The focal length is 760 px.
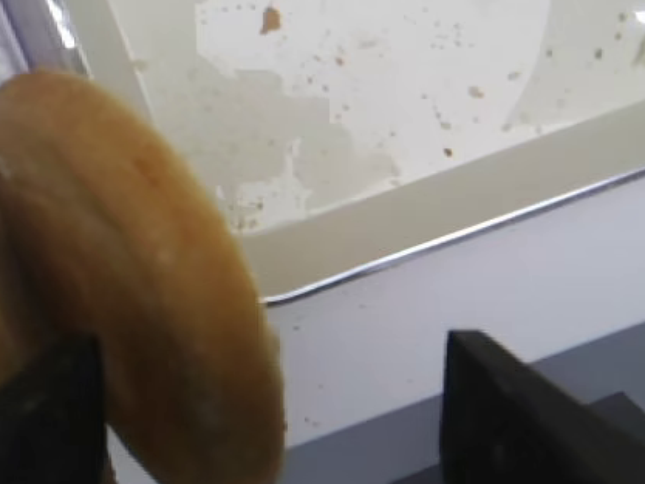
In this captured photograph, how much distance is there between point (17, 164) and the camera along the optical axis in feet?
0.41

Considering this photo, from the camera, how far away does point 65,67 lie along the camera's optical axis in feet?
0.56

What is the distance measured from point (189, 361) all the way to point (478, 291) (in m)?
0.13

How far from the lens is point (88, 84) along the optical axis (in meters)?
0.13

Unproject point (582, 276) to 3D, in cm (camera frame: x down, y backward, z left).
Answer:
(1.0, -23.7, -7.8)

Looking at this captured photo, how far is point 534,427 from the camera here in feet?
0.29

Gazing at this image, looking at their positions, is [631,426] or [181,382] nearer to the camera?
[181,382]

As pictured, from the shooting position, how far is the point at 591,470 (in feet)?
0.26

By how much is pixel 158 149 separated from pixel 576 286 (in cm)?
16.0

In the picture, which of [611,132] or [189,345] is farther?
[611,132]

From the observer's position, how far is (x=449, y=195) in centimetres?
20.5

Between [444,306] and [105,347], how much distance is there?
0.419ft

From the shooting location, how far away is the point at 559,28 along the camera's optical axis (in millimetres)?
206

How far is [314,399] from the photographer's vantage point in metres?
0.23

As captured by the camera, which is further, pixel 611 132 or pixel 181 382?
pixel 611 132

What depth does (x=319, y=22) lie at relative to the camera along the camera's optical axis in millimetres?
192

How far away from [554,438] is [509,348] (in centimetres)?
15.8

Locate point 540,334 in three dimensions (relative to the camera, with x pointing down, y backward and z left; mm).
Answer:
(28, -241, -67)

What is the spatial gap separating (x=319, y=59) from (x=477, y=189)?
0.178ft

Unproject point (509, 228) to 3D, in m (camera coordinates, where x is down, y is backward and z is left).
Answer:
(-0.004, -0.227, -0.055)

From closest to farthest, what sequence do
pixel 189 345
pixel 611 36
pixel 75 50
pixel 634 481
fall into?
pixel 634 481 < pixel 189 345 < pixel 75 50 < pixel 611 36

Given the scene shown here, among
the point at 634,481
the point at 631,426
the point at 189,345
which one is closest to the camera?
the point at 634,481
